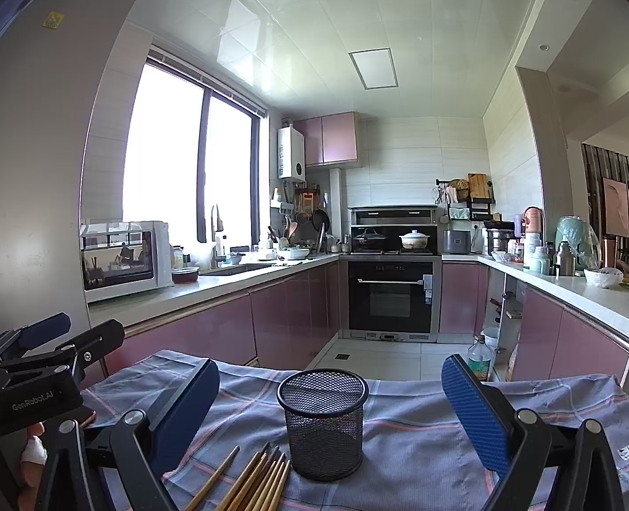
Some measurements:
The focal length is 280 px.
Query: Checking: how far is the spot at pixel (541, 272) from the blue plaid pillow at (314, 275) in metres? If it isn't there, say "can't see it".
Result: can't see it
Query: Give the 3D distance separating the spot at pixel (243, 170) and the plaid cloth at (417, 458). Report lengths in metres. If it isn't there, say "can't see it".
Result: ~2.49 m
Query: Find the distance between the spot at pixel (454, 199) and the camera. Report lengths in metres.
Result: ~2.52 m
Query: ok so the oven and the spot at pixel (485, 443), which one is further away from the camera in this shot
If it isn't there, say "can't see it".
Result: The oven
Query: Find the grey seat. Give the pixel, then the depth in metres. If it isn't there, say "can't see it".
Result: can't see it
